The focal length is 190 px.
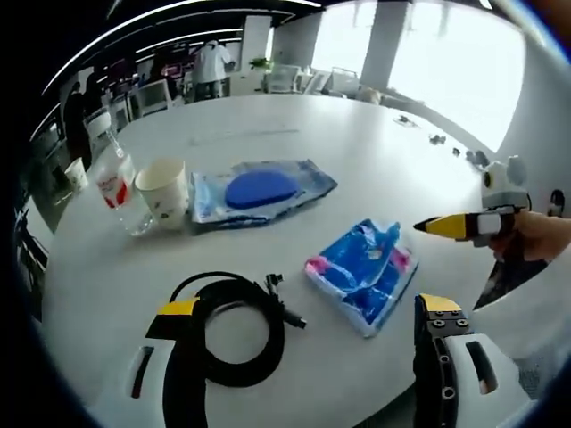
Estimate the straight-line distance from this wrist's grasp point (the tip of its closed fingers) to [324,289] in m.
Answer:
0.06

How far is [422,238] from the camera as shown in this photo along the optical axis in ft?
0.89

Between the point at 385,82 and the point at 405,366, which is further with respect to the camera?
the point at 385,82

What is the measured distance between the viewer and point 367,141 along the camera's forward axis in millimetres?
522

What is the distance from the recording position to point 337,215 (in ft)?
0.92

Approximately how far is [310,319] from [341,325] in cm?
3.3

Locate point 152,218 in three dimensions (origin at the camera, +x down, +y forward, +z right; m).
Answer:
(-0.003, 0.224, -0.235)

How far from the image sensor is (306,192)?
0.29 meters

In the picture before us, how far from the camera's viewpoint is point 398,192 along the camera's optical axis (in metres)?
0.35

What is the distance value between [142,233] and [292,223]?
229 mm

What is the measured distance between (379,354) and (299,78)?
352.1 cm

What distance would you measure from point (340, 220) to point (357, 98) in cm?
221.2

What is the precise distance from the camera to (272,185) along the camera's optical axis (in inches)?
11.35

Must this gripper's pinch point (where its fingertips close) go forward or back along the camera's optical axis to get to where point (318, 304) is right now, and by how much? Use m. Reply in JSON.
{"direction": "forward", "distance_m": 0.061}

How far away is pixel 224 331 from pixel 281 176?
242 millimetres

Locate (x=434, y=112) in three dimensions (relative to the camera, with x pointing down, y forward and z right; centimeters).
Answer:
(-126.2, 156.0, 154.2)

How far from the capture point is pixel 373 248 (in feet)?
0.74

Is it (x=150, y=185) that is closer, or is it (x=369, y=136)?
(x=150, y=185)

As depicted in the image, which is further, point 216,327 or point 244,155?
point 244,155

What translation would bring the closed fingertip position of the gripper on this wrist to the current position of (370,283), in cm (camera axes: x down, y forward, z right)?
(1.4, 5.4, 7.1)

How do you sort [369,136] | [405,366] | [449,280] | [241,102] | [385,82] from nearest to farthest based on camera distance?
[405,366]
[449,280]
[369,136]
[241,102]
[385,82]

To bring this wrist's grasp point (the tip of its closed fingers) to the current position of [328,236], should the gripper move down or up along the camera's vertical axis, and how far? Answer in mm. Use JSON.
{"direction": "up", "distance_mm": 28}

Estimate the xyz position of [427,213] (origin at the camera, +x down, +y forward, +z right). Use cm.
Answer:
(-1.3, 32.2, 24.9)

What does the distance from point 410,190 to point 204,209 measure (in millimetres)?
398

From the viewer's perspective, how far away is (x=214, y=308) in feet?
0.53

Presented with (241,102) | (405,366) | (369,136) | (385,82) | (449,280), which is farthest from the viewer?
(385,82)

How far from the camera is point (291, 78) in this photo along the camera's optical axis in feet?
8.33
